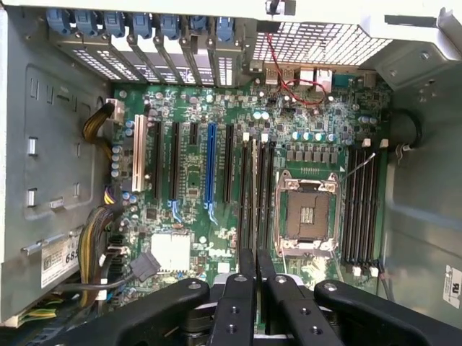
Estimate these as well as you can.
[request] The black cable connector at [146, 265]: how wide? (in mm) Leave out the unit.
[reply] 24
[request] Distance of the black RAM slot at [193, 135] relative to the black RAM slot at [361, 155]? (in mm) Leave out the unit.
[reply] 194
